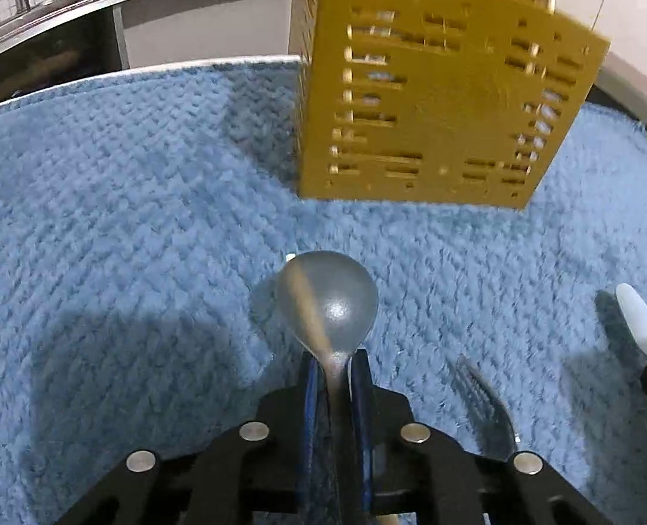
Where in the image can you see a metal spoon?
(328, 304)

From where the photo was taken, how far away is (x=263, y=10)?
2.935 feet

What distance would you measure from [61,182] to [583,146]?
1.480 ft

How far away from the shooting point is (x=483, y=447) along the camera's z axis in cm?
12.3

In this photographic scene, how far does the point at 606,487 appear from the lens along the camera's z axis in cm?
10.9

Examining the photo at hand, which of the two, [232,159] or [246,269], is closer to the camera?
[246,269]

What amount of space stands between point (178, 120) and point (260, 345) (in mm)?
177

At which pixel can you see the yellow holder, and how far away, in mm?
[439, 92], 147 mm

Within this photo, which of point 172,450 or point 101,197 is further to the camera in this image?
point 101,197

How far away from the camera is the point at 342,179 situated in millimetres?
186

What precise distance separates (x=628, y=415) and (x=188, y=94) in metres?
0.36

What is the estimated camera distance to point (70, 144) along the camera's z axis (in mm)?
209

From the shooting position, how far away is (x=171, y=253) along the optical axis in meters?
0.16

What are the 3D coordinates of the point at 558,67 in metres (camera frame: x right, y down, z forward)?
(0.113, -0.096, 0.133)

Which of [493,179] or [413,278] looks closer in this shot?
[413,278]

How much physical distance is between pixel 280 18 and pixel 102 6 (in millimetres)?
573

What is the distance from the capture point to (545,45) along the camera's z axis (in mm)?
124

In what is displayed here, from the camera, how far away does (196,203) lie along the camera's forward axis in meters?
0.18

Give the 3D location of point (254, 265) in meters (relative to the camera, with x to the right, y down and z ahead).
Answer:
(-0.031, 0.001, 0.165)
